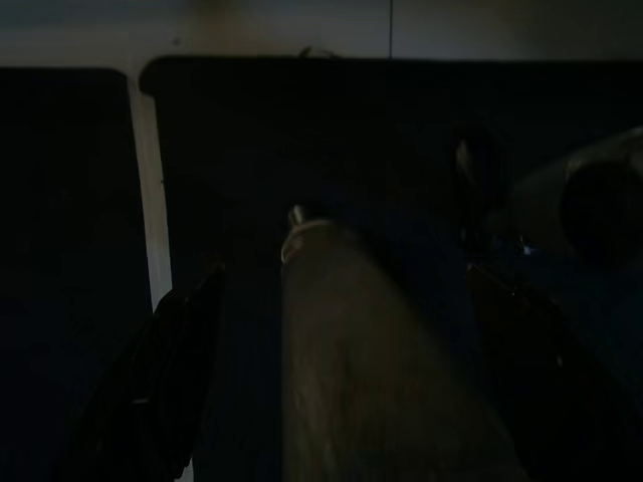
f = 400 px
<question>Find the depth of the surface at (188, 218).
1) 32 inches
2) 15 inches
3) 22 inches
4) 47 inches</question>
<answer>3</answer>
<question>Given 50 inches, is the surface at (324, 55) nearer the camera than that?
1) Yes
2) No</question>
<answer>1</answer>
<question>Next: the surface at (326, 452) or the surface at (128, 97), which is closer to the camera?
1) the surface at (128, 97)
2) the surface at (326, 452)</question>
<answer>2</answer>
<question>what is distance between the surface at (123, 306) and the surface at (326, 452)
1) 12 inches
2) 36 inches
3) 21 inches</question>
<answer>3</answer>
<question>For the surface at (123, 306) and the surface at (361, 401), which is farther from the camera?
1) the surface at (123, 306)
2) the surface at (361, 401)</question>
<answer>1</answer>
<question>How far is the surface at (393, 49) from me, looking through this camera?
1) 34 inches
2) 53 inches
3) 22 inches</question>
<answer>3</answer>
